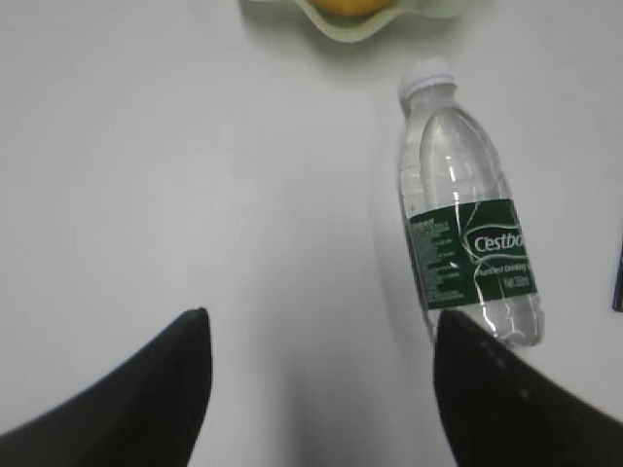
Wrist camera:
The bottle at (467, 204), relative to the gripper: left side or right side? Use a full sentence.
To reach the bottle at (467, 204), the hand has to go right.
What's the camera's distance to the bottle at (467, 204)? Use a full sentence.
Looking through the camera, the bottle at (467, 204) is about 25.6 cm away.
